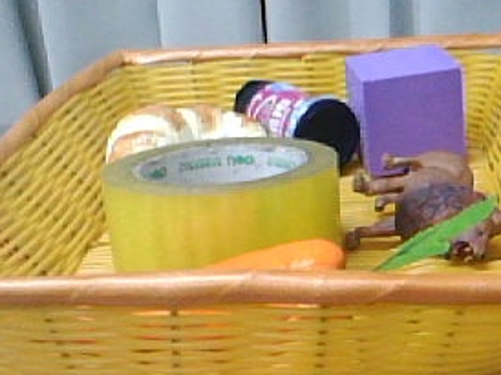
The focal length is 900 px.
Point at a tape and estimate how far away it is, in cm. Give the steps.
Pixel: (187, 205)
Endpoints: (107, 215), (336, 188)
Span in pixels = sqrt((336 - 107)**2 + (215 - 188)**2) = 231 px
Actual span ~ 10.1 cm
Depth = focal length * actual span / span in pixels = 900 * 10.1 / 231 = 39.4 cm
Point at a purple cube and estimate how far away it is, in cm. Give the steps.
Pixel: (406, 94)
Endpoints: (357, 116), (463, 100)
Span in pixels = sqrt((463 - 357)**2 + (116 - 100)**2) = 107 px
Actual span ~ 6.3 cm
Depth = focal length * actual span / span in pixels = 900 * 6.3 / 107 = 53.0 cm
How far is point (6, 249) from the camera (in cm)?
40.6
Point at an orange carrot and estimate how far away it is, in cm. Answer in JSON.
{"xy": [313, 255], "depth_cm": 32.3}
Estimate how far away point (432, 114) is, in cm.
52.8
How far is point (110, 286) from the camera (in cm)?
27.6
